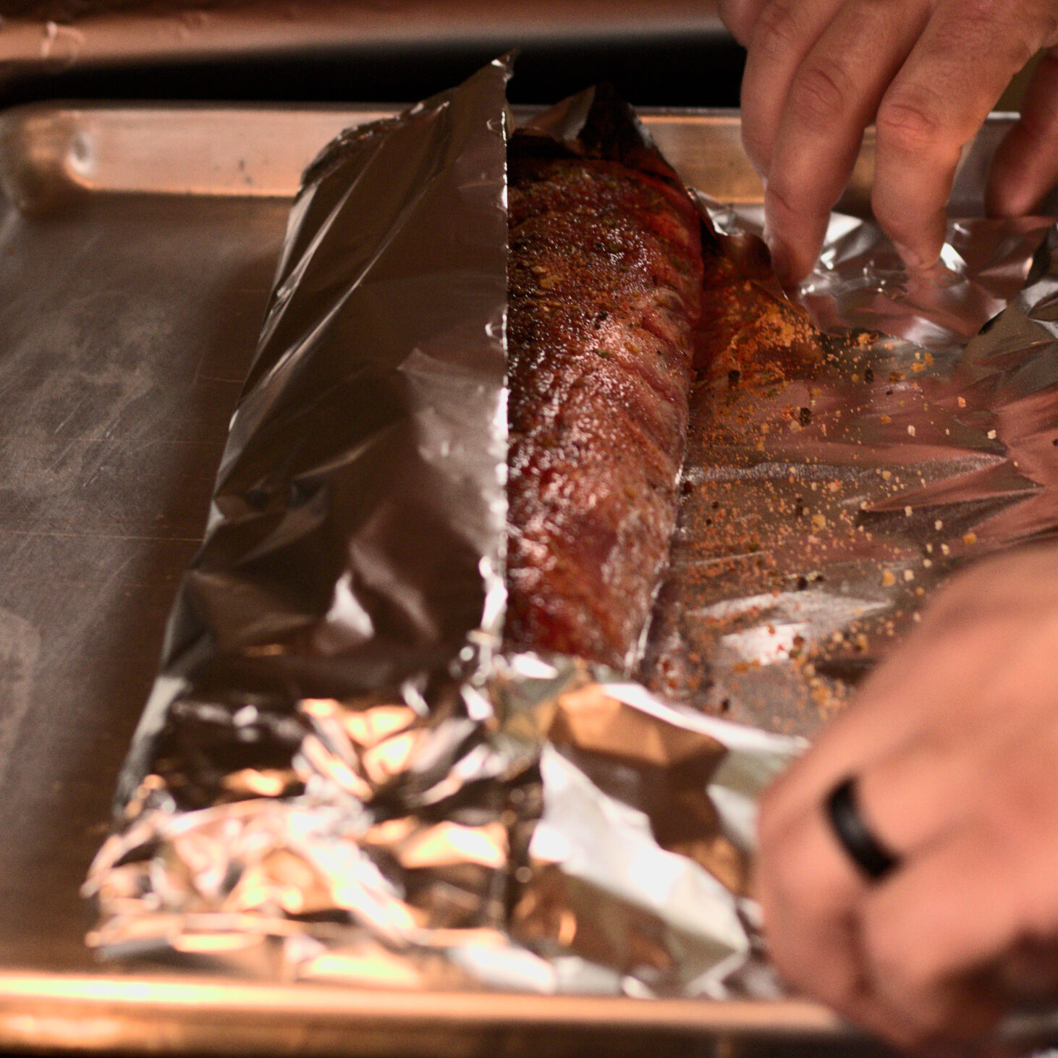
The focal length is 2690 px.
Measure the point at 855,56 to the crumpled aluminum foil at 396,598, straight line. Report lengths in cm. 21.1 centimeters
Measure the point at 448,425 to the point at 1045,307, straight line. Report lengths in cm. 21.0 centimeters
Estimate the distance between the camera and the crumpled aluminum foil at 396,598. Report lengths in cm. 69.3 centimeters
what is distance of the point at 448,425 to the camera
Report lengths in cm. 73.5 centimeters
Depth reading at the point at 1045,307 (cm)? 83.9 centimeters
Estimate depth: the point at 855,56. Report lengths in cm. 77.8 centimeters
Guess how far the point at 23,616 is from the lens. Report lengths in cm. 74.6 centimeters
